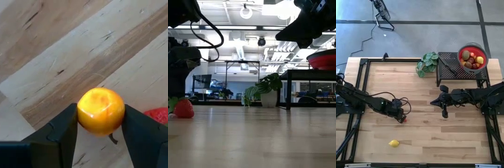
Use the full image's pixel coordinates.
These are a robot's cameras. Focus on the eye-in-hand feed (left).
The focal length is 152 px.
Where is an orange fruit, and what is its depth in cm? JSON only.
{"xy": [101, 111], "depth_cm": 8.8}
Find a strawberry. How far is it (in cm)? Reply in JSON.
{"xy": [165, 120], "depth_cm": 10.6}
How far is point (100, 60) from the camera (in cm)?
11.4
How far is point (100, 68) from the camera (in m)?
0.11
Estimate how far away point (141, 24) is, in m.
0.12
